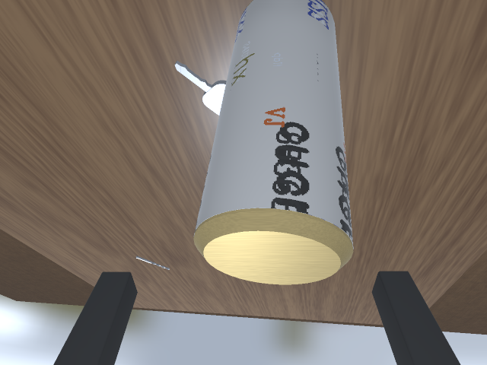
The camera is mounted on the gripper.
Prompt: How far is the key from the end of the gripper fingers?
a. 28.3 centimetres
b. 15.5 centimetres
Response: b

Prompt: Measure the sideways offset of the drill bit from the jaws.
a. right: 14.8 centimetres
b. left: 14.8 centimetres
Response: b

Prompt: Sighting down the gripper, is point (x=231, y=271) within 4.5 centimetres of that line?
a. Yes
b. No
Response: a

